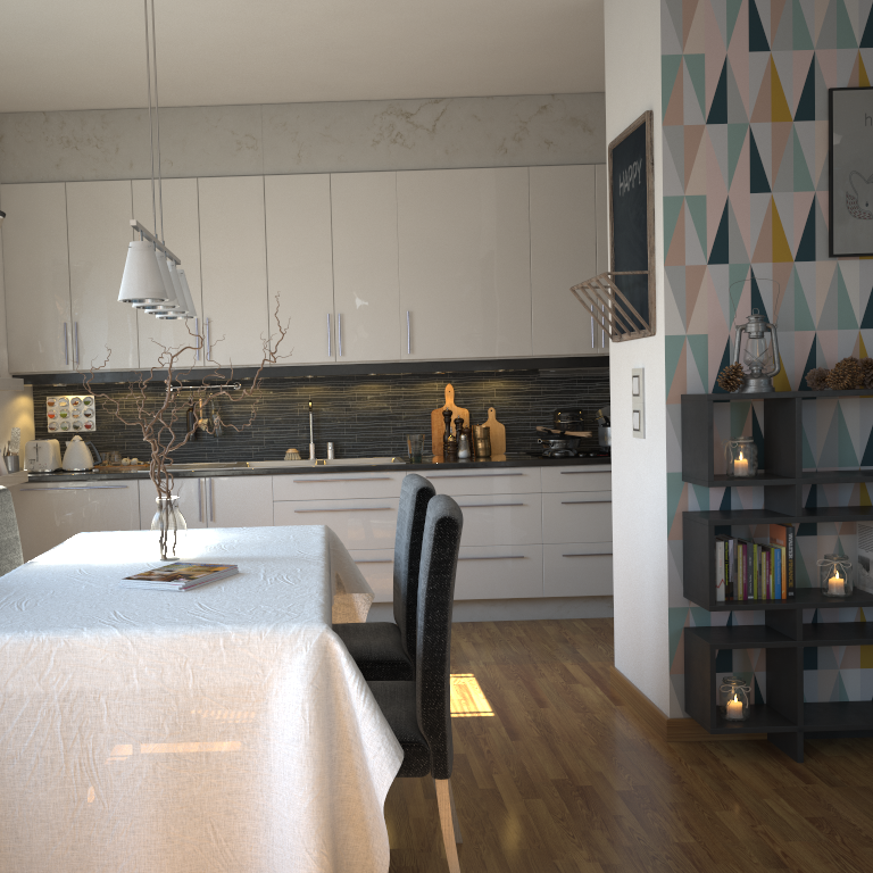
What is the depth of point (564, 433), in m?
5.561
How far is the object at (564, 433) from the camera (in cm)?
559.4
